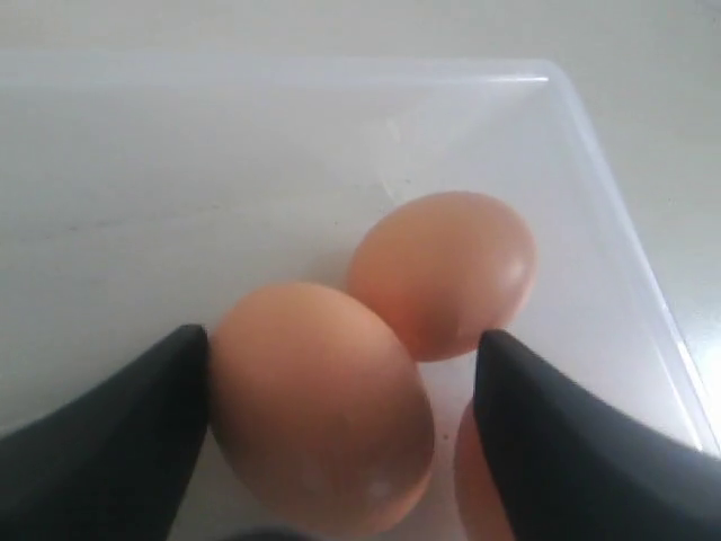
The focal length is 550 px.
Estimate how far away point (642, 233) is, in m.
0.262
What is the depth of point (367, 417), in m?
0.101
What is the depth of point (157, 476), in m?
0.083
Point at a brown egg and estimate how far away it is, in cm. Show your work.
Location: (444, 267)
Edge pixels: (392, 212), (504, 325)
Apparent size = √((504 − 392)² + (325 − 212)²) = 159 px
Real size ≈ 4.2 cm
Depth = focal length × real size ÷ apparent size = 550 × 4.2 ÷ 159 = 14.5 cm
